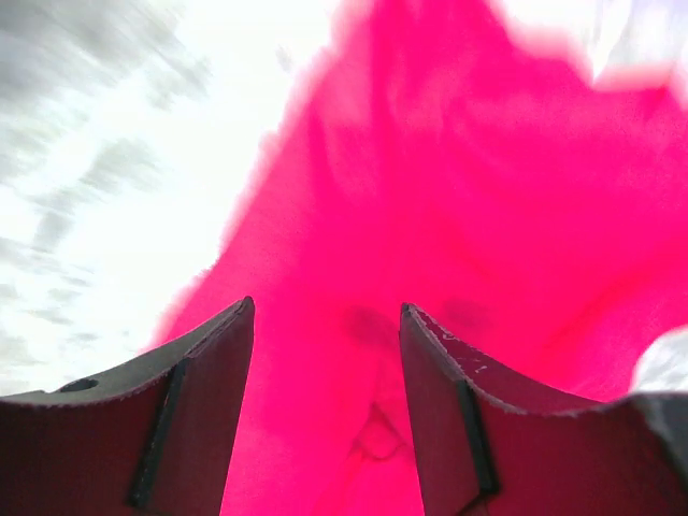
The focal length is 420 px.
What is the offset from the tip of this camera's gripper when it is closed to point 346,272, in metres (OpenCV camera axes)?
(0.008, -0.012, 0.069)

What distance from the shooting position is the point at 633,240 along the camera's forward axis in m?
0.219

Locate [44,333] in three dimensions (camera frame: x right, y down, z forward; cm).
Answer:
(-15.4, 3.8, 21.5)

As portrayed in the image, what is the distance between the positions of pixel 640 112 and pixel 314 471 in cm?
25.9

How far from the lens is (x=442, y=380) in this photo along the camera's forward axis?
8.7 centimetres

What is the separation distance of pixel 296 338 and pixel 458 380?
0.147 m

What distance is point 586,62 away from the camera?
224mm

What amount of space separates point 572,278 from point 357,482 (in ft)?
0.511

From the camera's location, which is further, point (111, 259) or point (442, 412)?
point (111, 259)

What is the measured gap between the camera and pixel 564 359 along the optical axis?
0.223m

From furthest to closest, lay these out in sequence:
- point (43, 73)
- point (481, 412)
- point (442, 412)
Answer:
point (43, 73), point (442, 412), point (481, 412)

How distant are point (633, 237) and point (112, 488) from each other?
0.817 feet

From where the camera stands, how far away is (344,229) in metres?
0.217

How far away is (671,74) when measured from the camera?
0.740 ft

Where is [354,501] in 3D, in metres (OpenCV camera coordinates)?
(0.006, 0.127, 0.220)

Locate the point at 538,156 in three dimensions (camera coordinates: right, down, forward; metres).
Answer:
(0.103, -0.055, 0.220)

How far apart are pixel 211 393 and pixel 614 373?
21.6 cm

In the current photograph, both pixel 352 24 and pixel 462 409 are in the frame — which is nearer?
pixel 462 409

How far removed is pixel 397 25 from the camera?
0.726 ft

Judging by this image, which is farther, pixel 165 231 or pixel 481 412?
pixel 165 231

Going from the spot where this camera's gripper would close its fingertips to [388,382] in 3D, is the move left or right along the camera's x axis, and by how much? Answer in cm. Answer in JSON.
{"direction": "right", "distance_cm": 3.0}

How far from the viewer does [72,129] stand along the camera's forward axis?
0.216m

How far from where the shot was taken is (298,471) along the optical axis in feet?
0.720

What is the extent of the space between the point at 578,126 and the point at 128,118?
0.237m

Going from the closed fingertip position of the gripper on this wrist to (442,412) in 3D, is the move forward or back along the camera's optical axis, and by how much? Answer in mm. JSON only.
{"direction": "back", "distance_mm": 62}

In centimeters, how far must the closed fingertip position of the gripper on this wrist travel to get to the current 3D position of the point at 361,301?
7.1

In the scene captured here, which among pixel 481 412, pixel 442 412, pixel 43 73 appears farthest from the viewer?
pixel 43 73
